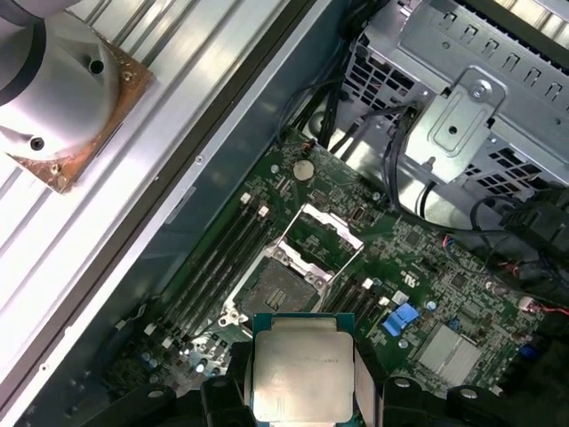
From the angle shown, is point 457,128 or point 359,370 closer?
point 359,370

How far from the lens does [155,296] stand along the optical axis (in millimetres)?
331

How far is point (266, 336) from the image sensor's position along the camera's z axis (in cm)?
15.1

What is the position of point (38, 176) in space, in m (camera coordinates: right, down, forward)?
(-0.249, -0.041, 0.356)

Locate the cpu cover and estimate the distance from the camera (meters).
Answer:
(341, 229), 0.287 meters

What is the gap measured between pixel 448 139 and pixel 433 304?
0.501 ft

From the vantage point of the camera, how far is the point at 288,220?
33.8cm

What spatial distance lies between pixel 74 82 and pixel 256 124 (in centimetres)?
18.4

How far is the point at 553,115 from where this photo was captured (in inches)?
10.18

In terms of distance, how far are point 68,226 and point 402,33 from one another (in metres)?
0.35

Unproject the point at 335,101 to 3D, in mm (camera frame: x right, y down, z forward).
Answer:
(53, -115, 351)

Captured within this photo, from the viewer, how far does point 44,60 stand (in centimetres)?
27.7

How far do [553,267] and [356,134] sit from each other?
0.20m

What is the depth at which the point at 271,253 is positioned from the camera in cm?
32.9

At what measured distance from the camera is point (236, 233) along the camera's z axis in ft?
1.10

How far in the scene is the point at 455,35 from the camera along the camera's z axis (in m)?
0.26

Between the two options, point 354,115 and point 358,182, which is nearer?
point 358,182

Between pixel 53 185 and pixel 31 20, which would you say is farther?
pixel 53 185
